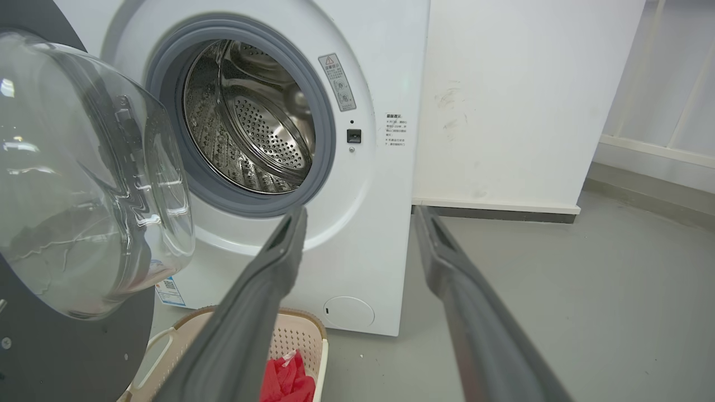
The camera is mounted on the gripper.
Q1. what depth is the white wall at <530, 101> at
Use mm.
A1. 898 millimeters

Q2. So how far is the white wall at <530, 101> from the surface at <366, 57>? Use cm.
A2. 78.1 centimeters

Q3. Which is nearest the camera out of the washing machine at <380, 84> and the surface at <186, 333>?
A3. The washing machine at <380, 84>

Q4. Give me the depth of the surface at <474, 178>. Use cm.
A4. 104.7 centimeters

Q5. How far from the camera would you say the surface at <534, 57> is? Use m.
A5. 0.840 meters

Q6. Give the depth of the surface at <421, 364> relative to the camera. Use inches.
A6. 23.9 inches

